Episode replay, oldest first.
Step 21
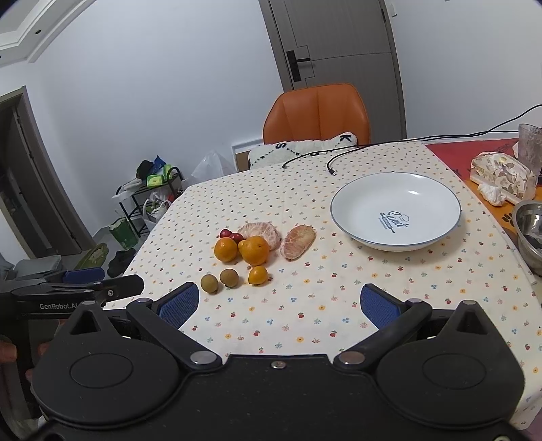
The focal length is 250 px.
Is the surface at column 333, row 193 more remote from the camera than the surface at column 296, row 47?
No.
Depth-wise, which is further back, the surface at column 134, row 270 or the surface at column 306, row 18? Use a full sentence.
Of the surface at column 134, row 270 and the surface at column 306, row 18, the camera is farther from the surface at column 306, row 18.
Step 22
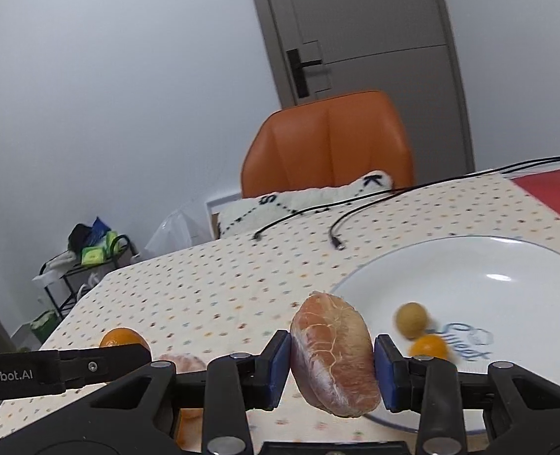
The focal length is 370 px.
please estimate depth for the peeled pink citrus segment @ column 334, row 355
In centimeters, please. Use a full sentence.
As far as I can tell, the peeled pink citrus segment @ column 334, row 355 is 11.4 centimeters from the camera.
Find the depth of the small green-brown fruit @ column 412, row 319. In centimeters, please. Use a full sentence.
The estimated depth of the small green-brown fruit @ column 412, row 319 from the camera is 24.2 centimeters.
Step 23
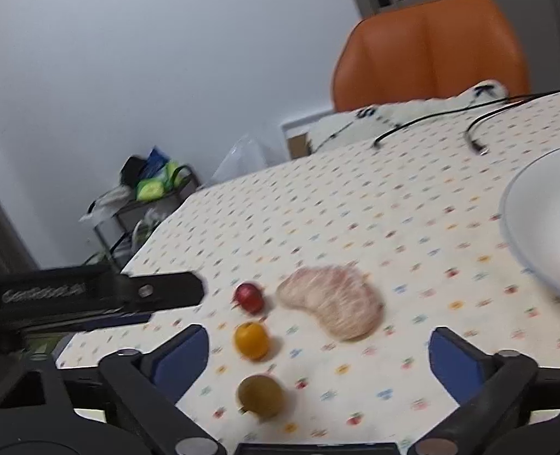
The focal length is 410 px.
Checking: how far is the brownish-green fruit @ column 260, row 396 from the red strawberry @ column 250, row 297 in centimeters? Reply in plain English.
Straight-line distance, the brownish-green fruit @ column 260, row 396 to the red strawberry @ column 250, row 297: 9.9 centimeters.
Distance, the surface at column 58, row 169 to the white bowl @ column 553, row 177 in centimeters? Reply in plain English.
Straight-line distance, the surface at column 58, row 169 to the white bowl @ column 553, row 177: 248.0 centimeters.
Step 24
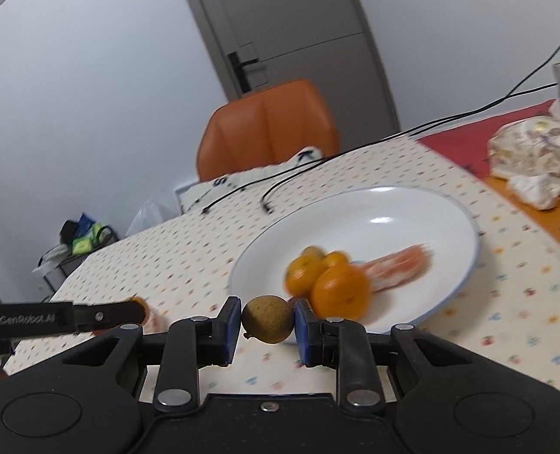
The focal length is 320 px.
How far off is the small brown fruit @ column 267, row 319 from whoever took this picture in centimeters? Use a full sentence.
The small brown fruit @ column 267, row 319 has a depth from the camera of 12.7 centimeters.
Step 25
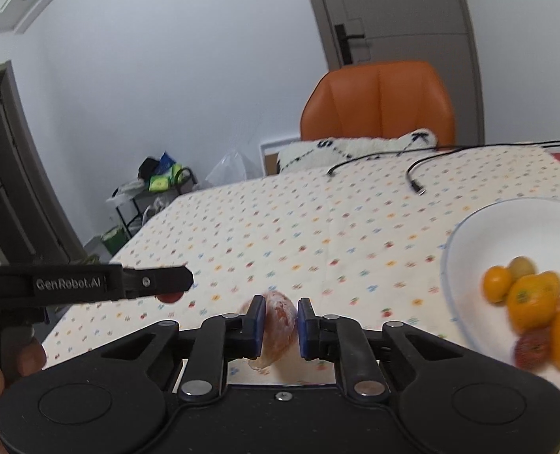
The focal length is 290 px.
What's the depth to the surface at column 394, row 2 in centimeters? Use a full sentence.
The z-distance from the camera to the surface at column 394, row 2 is 113.3 centimeters.
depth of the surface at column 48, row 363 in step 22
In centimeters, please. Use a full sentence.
The camera sees the surface at column 48, row 363 in step 22 at a depth of 12.2 centimeters.
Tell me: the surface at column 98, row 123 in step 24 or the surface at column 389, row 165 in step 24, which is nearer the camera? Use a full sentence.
Between the surface at column 98, row 123 in step 24 and the surface at column 389, row 165 in step 24, the lens is nearest to the surface at column 389, row 165 in step 24.
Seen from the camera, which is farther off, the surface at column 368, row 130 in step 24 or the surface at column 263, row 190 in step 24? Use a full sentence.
Of the pair the surface at column 368, row 130 in step 24 and the surface at column 263, row 190 in step 24, the one farther out is the surface at column 368, row 130 in step 24.
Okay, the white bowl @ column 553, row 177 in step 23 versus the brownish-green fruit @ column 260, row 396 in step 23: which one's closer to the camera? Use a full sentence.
Of the white bowl @ column 553, row 177 in step 23 and the brownish-green fruit @ column 260, row 396 in step 23, nearest the camera position is the brownish-green fruit.
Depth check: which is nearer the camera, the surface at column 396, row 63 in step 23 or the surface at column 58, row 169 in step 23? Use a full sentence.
Of the surface at column 58, row 169 in step 23 and the surface at column 396, row 63 in step 23, the one nearer the lens is the surface at column 396, row 63 in step 23.
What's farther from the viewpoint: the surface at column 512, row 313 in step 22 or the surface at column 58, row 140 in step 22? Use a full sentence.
Out of the surface at column 512, row 313 in step 22 and the surface at column 58, row 140 in step 22, the one further from the camera is the surface at column 58, row 140 in step 22.
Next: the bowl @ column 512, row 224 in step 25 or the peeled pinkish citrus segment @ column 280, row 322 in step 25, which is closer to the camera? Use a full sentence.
Measured from the camera, the closer of the bowl @ column 512, row 224 in step 25 and the peeled pinkish citrus segment @ column 280, row 322 in step 25 is the peeled pinkish citrus segment.
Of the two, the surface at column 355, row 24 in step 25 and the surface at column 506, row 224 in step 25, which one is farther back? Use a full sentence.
Of the surface at column 355, row 24 in step 25 and the surface at column 506, row 224 in step 25, the more remote from the camera is the surface at column 355, row 24 in step 25.
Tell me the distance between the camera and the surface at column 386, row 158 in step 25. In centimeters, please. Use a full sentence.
Measured from the camera, the surface at column 386, row 158 in step 25 is 46.3 centimeters away.
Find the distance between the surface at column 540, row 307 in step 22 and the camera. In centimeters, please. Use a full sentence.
Along the camera's viewing axis, the surface at column 540, row 307 in step 22 is 21.4 centimeters out.
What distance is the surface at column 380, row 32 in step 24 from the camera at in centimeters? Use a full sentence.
As far as I can tell, the surface at column 380, row 32 in step 24 is 139.4 centimeters from the camera.
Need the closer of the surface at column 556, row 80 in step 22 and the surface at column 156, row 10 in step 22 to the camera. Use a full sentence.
Of the surface at column 556, row 80 in step 22 and the surface at column 156, row 10 in step 22, the one in front from the camera's view is the surface at column 556, row 80 in step 22.
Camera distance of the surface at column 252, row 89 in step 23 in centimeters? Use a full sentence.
In camera coordinates, the surface at column 252, row 89 in step 23 has a depth of 175.4 centimeters.
